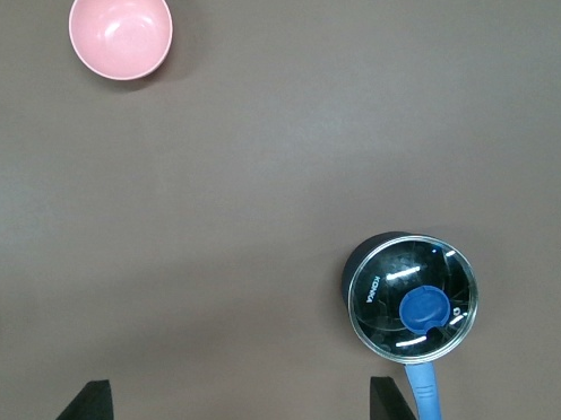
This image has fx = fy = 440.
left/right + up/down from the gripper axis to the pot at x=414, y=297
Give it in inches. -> right 7.5, down 2.7
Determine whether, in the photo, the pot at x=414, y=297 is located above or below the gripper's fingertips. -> above
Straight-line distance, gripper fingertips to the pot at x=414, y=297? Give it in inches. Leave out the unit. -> 16.4
